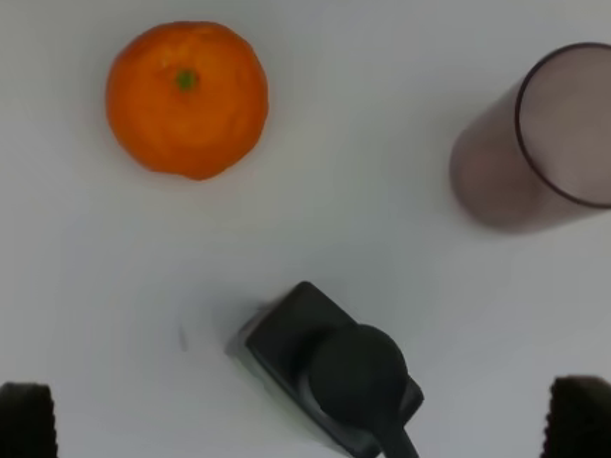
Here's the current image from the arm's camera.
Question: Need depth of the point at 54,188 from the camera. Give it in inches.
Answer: 15.8 inches

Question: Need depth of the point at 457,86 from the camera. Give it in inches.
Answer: 17.5 inches

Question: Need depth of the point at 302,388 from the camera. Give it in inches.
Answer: 11.0 inches

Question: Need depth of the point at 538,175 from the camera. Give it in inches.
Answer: 13.1 inches

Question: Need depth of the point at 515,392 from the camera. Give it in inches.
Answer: 16.6 inches

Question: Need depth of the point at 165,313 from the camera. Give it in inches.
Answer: 15.8 inches

